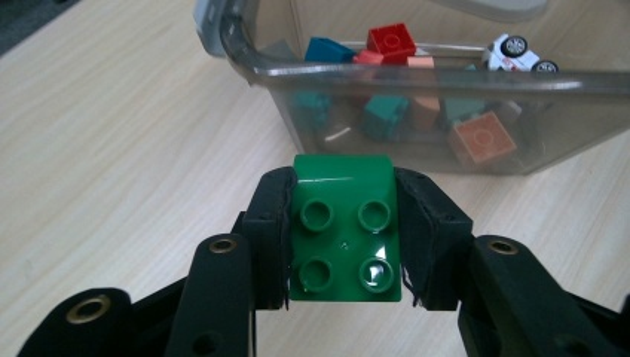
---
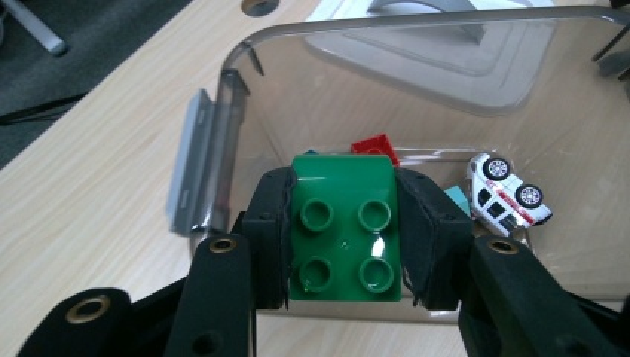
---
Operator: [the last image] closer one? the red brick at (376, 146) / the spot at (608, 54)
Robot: the spot at (608, 54)
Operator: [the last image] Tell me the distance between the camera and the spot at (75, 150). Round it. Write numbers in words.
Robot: thirty-four centimetres
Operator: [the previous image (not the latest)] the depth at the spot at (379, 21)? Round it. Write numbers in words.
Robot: thirty-one centimetres
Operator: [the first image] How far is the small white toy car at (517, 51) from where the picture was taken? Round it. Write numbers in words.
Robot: twenty-three centimetres
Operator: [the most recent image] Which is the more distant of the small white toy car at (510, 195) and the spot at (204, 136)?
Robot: the small white toy car at (510, 195)
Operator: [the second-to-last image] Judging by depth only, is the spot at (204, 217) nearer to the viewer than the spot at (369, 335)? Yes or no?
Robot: no
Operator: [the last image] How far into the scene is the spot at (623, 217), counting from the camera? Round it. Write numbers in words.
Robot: twenty-one centimetres
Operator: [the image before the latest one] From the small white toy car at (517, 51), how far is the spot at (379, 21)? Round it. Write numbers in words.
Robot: thirteen centimetres
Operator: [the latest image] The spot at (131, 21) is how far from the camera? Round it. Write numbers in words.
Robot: one hundred thirty-eight centimetres
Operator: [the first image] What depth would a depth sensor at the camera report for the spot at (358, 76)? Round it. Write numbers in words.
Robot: thirteen centimetres
